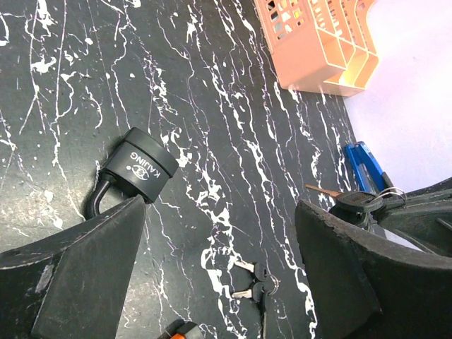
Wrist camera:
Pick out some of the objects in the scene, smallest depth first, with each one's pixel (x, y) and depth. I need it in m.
black key: [255, 293]; 0.324 m
black key: [263, 304]; 0.324 m
orange plastic basket: [317, 46]; 0.428 m
blue stapler: [370, 176]; 0.617 m

